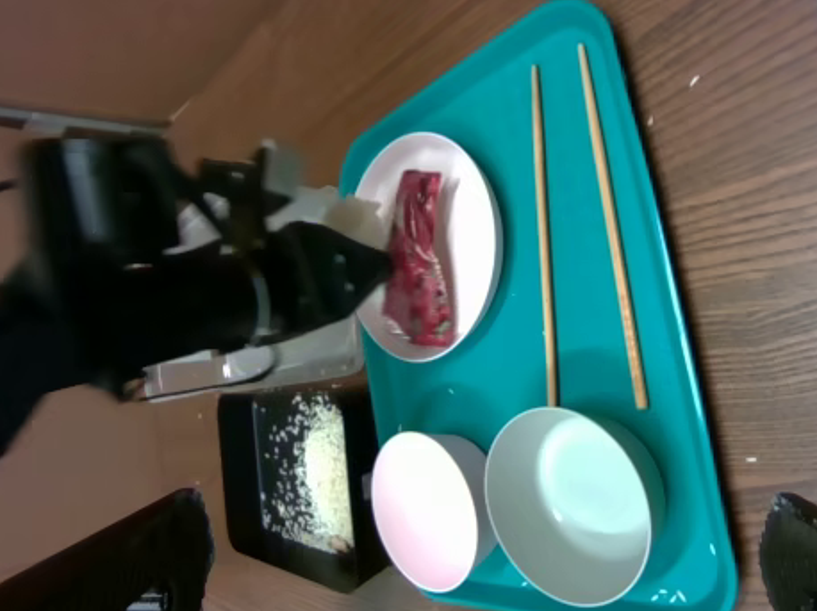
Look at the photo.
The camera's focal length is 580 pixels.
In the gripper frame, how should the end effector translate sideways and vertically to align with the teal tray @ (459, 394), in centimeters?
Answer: left: 2 / down: 18
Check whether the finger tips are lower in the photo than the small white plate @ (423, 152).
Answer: Yes.
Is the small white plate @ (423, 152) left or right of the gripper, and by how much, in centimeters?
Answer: left: 5
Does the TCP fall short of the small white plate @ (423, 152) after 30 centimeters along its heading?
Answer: Yes.
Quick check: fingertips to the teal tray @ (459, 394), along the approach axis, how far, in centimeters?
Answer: 33
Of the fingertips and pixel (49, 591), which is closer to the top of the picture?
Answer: The fingertips.
